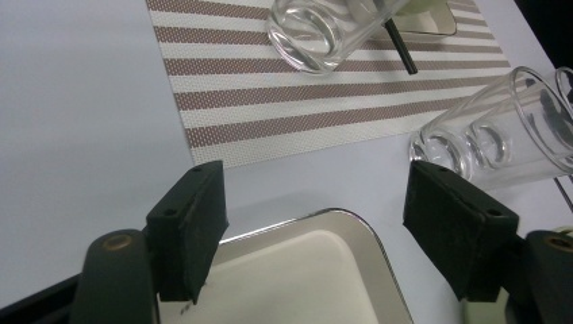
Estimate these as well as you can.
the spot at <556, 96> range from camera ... 8 inches
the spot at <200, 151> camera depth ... 6 inches
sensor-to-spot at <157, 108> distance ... 6 inches
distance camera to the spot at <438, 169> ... 4 inches
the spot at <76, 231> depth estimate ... 5 inches
